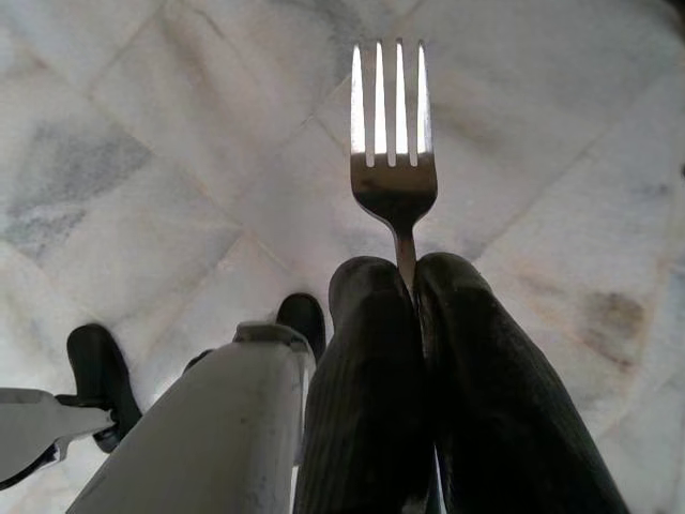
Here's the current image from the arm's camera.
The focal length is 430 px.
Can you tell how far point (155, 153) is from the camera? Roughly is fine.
636 mm or so.

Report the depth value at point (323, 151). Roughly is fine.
Point (323, 151) sits about 626 mm away.

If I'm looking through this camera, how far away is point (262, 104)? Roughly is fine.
I'd estimate 629 mm.

